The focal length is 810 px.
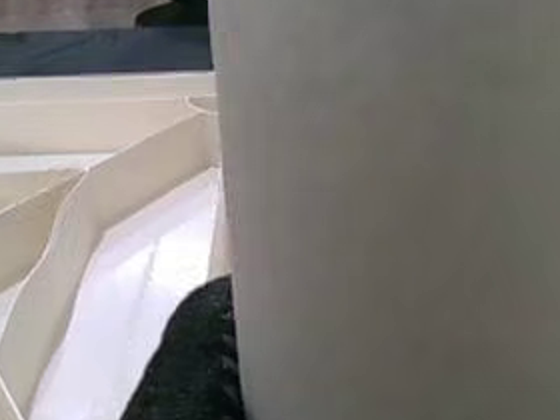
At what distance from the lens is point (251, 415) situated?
0.067m

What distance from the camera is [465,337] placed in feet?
0.178

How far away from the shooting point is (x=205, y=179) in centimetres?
43.5

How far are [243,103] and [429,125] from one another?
0.014 metres

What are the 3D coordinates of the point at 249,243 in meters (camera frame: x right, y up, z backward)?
(-0.002, -0.003, -0.061)

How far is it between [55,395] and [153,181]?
159 millimetres

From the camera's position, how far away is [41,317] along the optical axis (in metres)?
0.296

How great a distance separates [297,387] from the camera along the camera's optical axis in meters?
0.061

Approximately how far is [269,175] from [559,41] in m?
0.021

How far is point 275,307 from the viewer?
6.0 centimetres

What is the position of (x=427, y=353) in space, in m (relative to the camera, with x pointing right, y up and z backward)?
(0.010, -0.010, -0.055)

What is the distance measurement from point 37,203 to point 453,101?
12.81 inches

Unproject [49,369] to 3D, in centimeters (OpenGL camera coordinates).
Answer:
(-8.1, -5.6, -28.9)

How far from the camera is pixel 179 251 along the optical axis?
0.365m

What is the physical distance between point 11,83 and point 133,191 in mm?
151

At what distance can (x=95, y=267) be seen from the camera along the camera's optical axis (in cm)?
35.5

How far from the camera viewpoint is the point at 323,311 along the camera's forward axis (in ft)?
0.187
